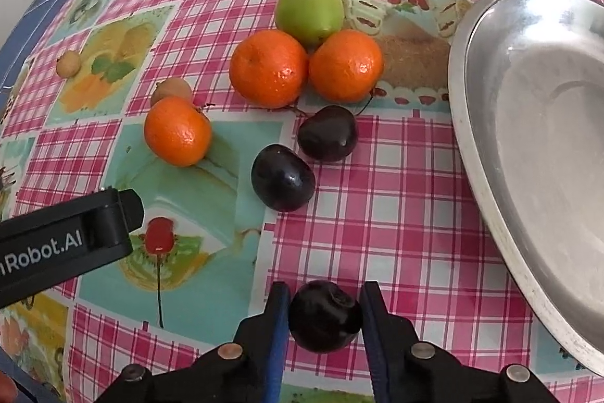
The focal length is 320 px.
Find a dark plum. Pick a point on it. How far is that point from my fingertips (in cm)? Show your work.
Where the fingertips would meet: pixel (324, 297), depth ≈ 12.9 cm
Dark plum: pixel (284, 181), depth ≈ 12.7 cm
Forward = object depth - fingertip depth = 12.7 - 12.9 = -0.2 cm
Right of the fingertips ≈ -1.6 cm
Down from the fingertips ≈ -4.7 cm
Distance = √(forward² + right² + down²) = √((-0.2)² + (-1.6)² + (-4.7)²) = 5.0 cm
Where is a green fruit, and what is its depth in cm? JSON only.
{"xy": [310, 9], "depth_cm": 14.0}
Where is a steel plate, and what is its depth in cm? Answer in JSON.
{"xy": [587, 143], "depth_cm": 13.2}
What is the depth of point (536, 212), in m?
0.127
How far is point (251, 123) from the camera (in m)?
0.162
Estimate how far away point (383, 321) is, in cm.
9.3
